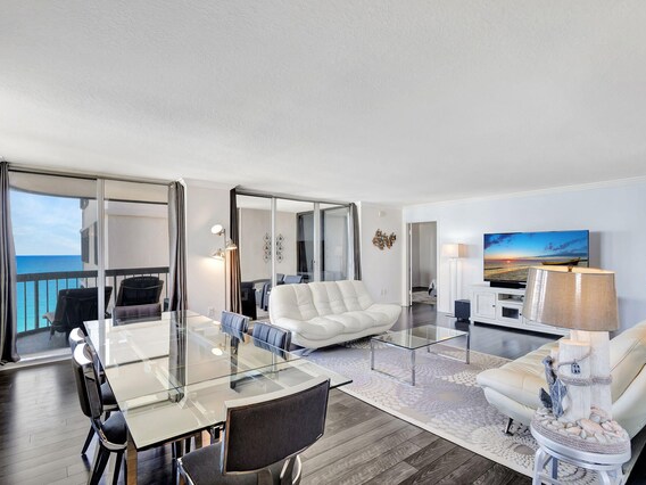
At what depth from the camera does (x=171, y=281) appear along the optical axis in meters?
4.66

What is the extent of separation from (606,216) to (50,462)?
22.7 feet

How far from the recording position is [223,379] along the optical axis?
6.58ft

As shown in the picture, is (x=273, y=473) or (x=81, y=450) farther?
(x=81, y=450)

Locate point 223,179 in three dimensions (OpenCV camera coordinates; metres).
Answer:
(-1.44, -0.91, 4.86)

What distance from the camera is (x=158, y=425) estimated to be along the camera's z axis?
57.7 inches

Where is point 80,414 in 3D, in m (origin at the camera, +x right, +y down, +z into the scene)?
(-1.98, 1.41, 2.70)

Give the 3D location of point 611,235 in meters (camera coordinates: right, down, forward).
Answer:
(4.20, -0.11, 5.17)

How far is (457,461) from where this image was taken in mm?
2202

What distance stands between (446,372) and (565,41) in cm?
311

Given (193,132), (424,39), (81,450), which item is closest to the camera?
(424,39)

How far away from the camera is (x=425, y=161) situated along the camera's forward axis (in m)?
3.93

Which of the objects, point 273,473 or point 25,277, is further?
point 25,277

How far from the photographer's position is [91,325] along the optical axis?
316 centimetres

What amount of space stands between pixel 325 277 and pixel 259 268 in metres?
1.57

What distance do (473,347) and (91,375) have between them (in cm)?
447

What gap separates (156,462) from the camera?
214cm

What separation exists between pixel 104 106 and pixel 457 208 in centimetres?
631

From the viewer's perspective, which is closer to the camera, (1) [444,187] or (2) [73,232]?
(2) [73,232]

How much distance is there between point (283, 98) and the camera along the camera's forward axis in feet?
7.51

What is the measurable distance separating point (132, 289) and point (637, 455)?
5.24 m

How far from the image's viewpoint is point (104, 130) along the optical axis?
279 cm

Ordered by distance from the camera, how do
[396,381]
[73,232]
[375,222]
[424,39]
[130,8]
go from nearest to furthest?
[130,8] < [424,39] < [396,381] < [73,232] < [375,222]
